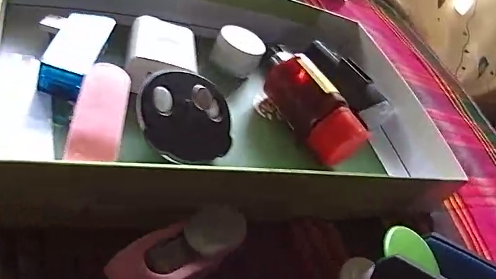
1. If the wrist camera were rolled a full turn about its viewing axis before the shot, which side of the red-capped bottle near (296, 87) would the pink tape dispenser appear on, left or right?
left
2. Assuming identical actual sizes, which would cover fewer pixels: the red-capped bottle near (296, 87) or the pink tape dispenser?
the red-capped bottle
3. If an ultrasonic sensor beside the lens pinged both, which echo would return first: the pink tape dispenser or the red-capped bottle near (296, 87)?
the pink tape dispenser
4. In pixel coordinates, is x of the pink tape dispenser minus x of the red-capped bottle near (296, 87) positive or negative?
negative
